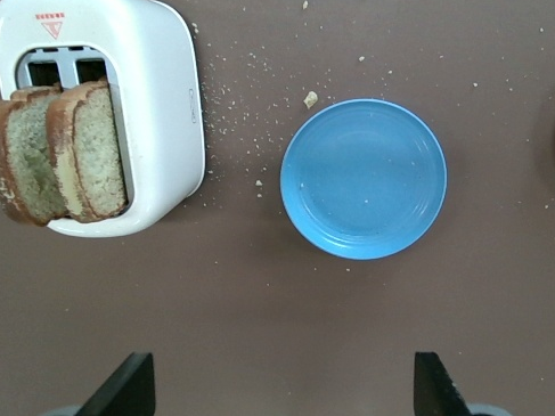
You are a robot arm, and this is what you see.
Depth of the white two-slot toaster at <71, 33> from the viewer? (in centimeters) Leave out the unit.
35.8
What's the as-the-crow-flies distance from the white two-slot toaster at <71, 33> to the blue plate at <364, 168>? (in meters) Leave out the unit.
0.333
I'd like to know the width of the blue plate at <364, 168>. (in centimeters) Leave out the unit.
19.7
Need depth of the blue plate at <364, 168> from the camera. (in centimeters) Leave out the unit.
54.2
